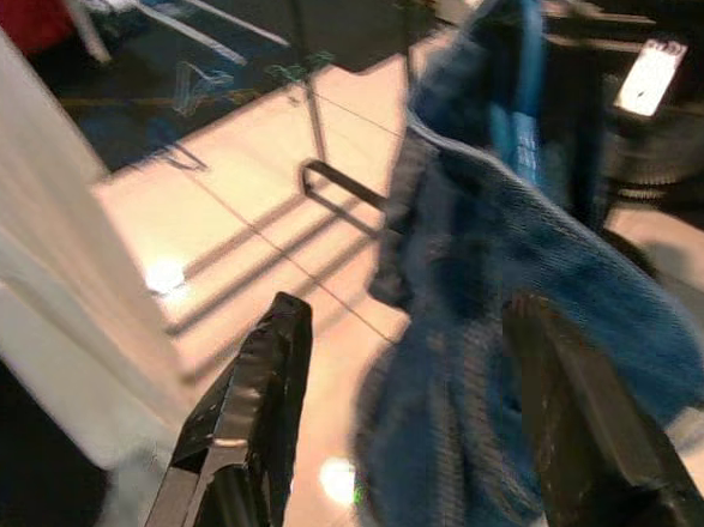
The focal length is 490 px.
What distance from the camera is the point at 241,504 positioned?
0.07 meters

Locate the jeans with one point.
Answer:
[494, 322]

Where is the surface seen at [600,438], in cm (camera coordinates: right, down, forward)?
(3.4, 2.4, 6.7)

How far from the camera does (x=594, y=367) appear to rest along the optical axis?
0.256 feet

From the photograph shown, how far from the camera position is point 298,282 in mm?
1041

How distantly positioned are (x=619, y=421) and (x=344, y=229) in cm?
106.3

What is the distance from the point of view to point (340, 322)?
98.1cm

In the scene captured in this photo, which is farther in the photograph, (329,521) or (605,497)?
(329,521)

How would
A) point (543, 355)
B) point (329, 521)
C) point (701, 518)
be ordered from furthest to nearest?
point (329, 521)
point (543, 355)
point (701, 518)

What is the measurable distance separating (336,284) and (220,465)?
972mm

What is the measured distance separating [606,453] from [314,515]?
2.726ft

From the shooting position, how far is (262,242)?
1.11 meters

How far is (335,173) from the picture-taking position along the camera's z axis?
1.08 meters

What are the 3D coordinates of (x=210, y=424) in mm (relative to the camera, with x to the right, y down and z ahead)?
(-20, 23, 68)

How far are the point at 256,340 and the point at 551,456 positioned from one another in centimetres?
5.2

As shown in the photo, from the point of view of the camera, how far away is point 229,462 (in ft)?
0.21

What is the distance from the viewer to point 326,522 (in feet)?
2.58
